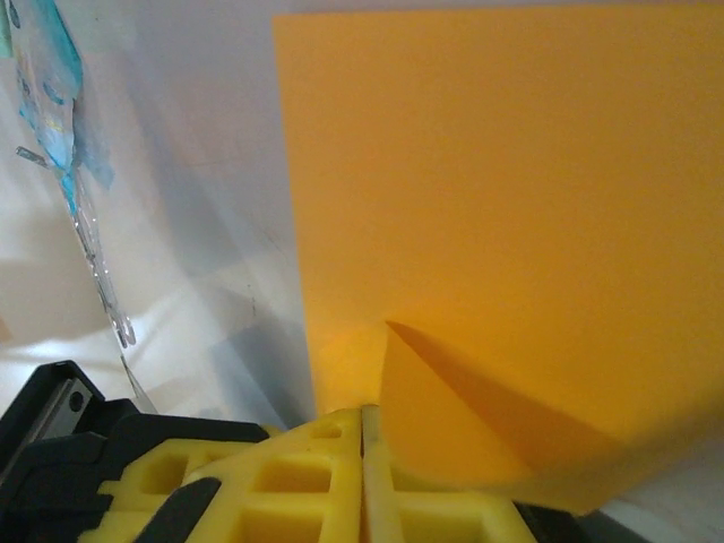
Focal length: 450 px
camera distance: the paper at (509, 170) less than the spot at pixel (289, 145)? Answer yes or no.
Yes
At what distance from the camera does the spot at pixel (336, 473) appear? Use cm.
Roughly 6.6 cm
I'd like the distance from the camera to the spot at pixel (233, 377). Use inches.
Roughly 7.1 in
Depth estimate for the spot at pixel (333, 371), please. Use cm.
Roughly 9.8 cm
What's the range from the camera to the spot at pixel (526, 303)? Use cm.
Roughly 5.3 cm
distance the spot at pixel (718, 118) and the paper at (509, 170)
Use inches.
Roughly 0.7 in
